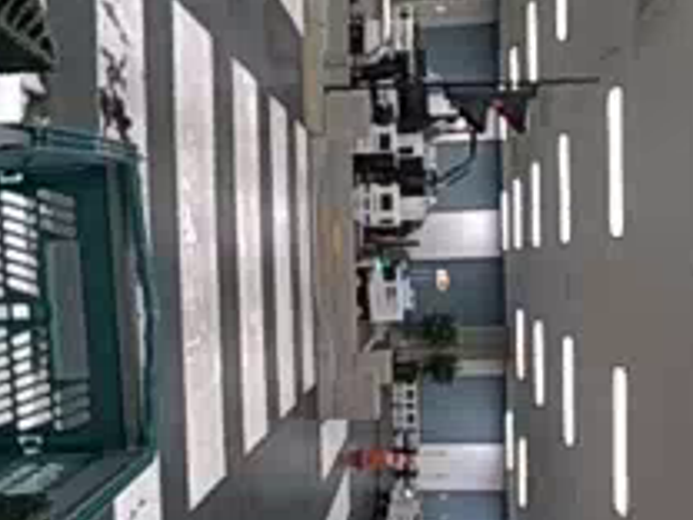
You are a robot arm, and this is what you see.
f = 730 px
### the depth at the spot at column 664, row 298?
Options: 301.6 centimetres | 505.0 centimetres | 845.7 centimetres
505.0 centimetres

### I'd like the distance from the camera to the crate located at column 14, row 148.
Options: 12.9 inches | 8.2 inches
12.9 inches

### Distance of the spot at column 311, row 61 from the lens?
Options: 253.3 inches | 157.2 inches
253.3 inches

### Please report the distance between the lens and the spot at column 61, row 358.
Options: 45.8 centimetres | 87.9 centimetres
45.8 centimetres

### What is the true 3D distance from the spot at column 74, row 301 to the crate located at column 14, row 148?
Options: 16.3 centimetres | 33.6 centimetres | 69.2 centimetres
16.3 centimetres

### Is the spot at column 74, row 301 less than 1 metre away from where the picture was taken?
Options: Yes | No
Yes

